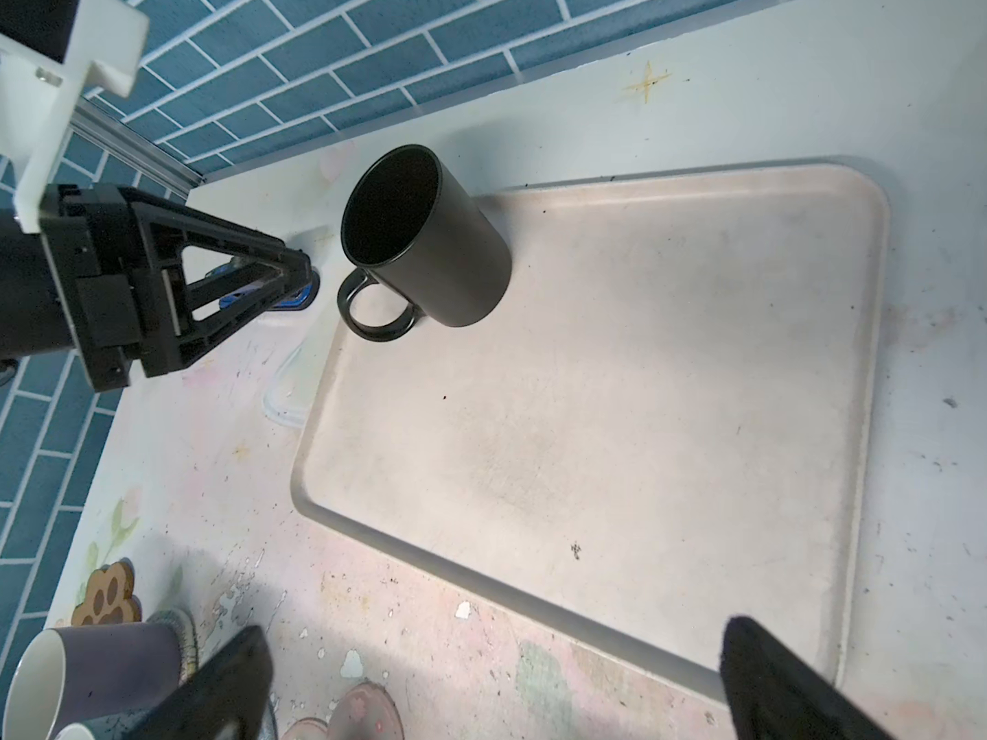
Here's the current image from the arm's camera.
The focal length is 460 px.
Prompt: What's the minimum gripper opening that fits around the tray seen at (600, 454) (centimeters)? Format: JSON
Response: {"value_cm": 27.6}

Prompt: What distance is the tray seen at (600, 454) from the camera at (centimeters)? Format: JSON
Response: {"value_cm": 28.5}

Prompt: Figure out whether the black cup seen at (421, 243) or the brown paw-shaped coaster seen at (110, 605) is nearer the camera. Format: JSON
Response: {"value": "black cup"}

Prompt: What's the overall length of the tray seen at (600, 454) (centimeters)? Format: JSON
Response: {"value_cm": 38.7}

